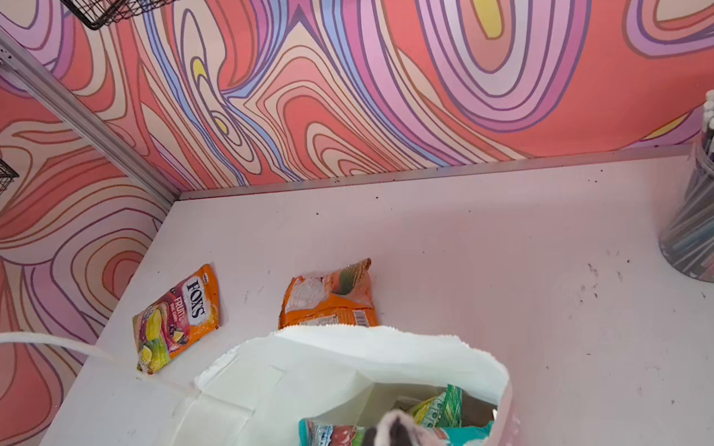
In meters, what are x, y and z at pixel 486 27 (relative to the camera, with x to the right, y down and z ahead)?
(0.156, -0.219, 0.447)

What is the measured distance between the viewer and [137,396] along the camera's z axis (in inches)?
23.64

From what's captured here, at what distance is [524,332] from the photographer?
1.364ft

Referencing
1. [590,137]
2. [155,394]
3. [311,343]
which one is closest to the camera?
[311,343]

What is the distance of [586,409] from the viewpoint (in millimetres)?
353

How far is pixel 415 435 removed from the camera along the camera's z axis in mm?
248

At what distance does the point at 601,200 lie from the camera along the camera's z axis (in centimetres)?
46.3

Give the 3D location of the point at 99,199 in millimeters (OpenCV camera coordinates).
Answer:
(-514, -43, 793)

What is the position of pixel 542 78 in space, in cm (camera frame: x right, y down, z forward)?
(23.8, -17.3, 47.2)

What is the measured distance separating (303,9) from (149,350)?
0.52 metres

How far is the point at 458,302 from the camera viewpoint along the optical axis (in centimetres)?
46.9

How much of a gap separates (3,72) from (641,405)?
39.40 inches

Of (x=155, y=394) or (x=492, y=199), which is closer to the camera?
(x=492, y=199)

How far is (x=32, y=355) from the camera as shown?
686 millimetres

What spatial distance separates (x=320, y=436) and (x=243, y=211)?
0.54 m

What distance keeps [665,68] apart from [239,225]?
68.3 centimetres

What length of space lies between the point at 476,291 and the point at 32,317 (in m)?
0.75

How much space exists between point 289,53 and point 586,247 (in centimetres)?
46.7

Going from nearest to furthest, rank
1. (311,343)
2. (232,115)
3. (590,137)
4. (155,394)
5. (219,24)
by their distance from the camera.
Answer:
1. (311,343)
2. (590,137)
3. (219,24)
4. (155,394)
5. (232,115)

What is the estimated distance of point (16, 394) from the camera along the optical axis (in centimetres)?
66.2

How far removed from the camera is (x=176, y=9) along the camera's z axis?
0.55 meters

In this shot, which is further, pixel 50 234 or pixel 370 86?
pixel 50 234

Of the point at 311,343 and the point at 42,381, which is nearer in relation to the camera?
the point at 311,343
